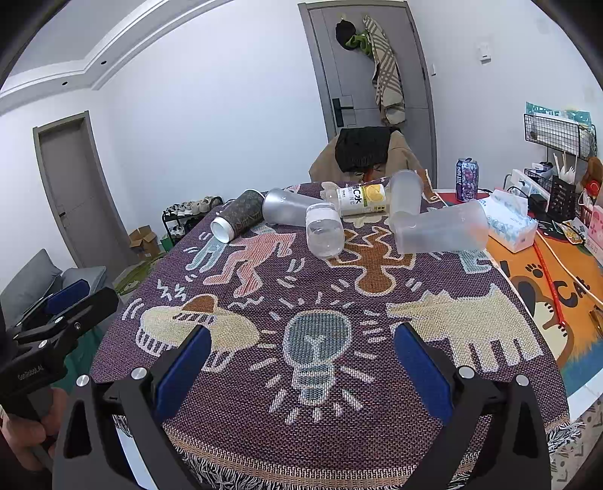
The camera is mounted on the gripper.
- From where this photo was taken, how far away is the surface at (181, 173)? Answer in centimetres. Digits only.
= 193.7
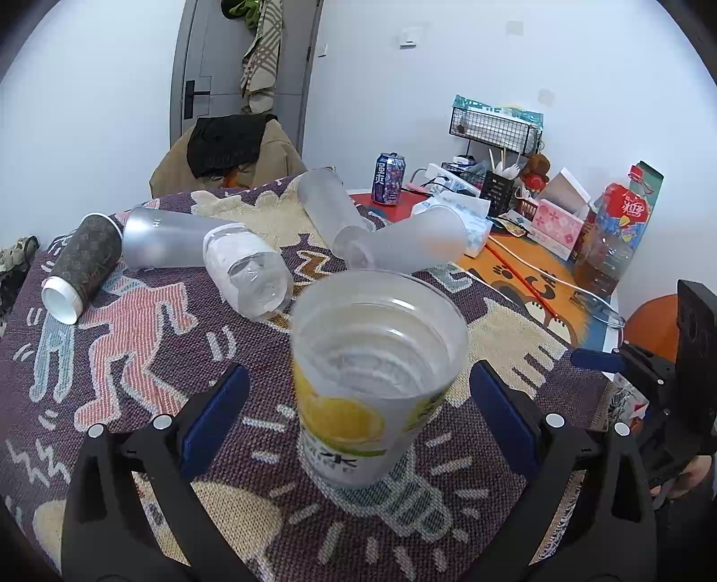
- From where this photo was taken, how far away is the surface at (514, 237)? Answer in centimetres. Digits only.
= 60.2
